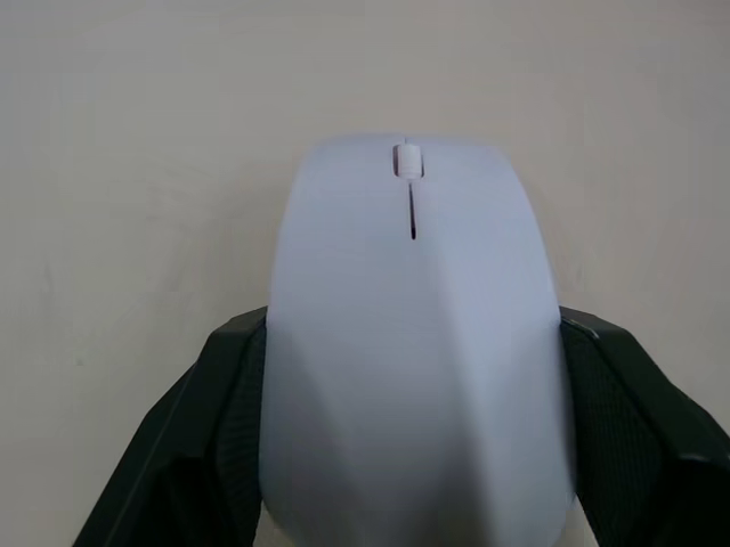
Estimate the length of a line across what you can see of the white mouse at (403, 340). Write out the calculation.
True span: about 5.2 cm
Edges: (267, 340), (559, 340)
Span in pixels = 559 - 267 = 292 px
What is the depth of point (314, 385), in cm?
7.4
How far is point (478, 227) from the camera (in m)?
0.090
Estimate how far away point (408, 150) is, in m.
0.105
